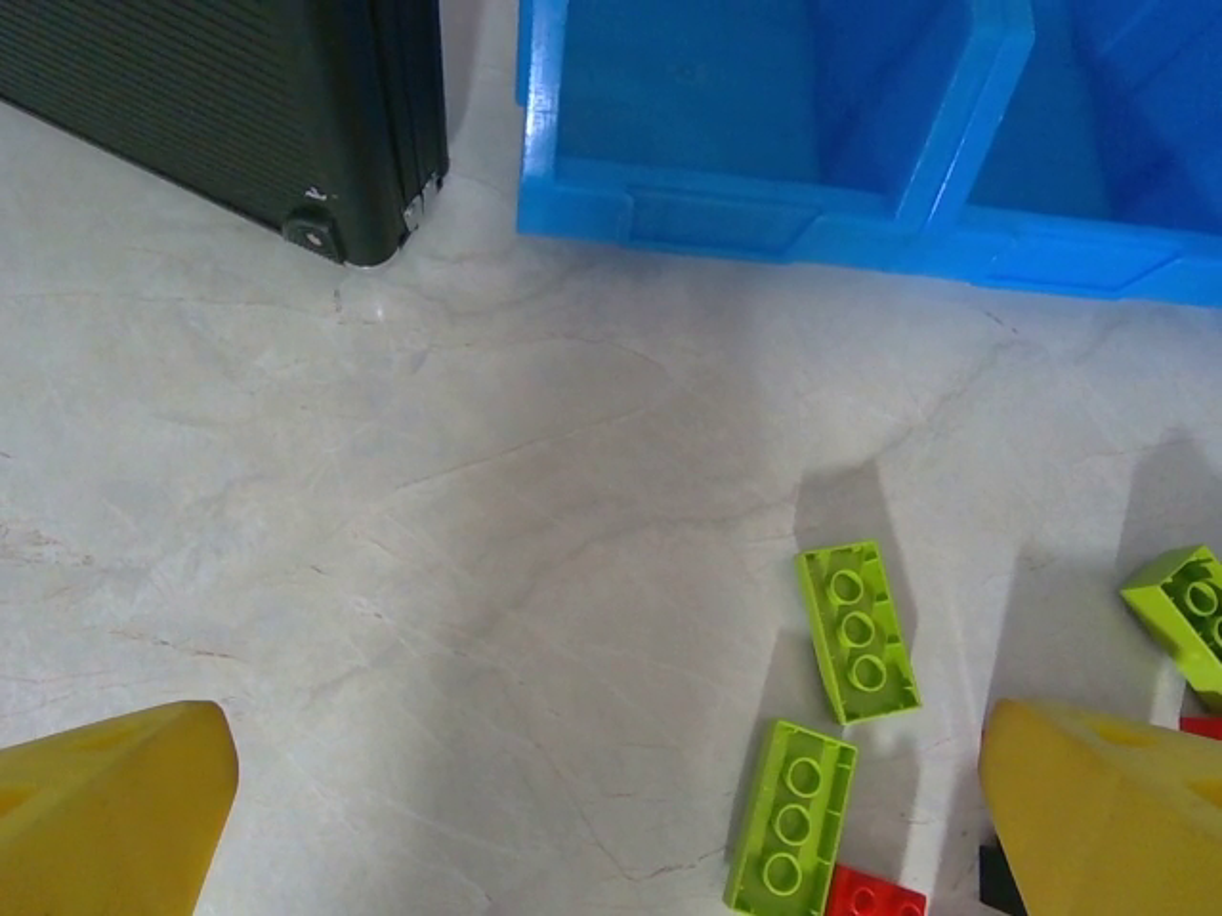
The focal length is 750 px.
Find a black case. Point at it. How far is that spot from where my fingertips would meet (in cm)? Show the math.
Where the fingertips would meet: at (606, 743), depth ≈ 9.3 cm
Black case: at (294, 113), depth ≈ 20.8 cm
Forward = object depth - fingertip depth = 20.8 - 9.3 = 11.5 cm
Right of the fingertips ≈ -8.6 cm
Down from the fingertips ≈ -13.2 cm
Total distance = sqrt(forward^2 + right^2 + down^2) = sqrt(11.5^2 + (-8.6)^2 + (-13.2)^2) = 19.5 cm
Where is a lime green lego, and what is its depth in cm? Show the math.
Location: (804, 771)
Edge pixels: (746, 813), (841, 833)
Size in the image = sqrt((841 - 746)^2 + (833 - 813)^2) = 97 px
Physical size ≈ 3.4 cm
Depth = focal length * physical size / size in the image = 750 * 3.4 / 97 = 26.3 cm
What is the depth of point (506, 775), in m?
0.258
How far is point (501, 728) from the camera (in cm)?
26.2
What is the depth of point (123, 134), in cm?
26.3
